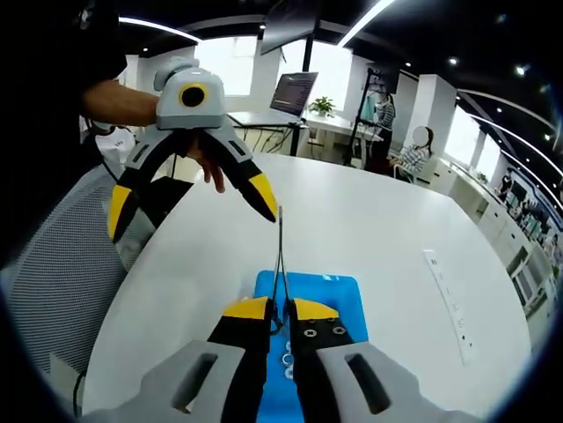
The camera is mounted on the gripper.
More than 70 cm between the camera and pixel (428, 229)? Answer yes or no.
No.
What depth does the camera see pixel (315, 251) at, in centimeters? Just the number.
31.6
As seen in the photo, which lies farther from the camera: pixel (220, 225) or pixel (334, 95)?
pixel (334, 95)
distance from camera to pixel (338, 330), in centimeters? Just the number.
7.0
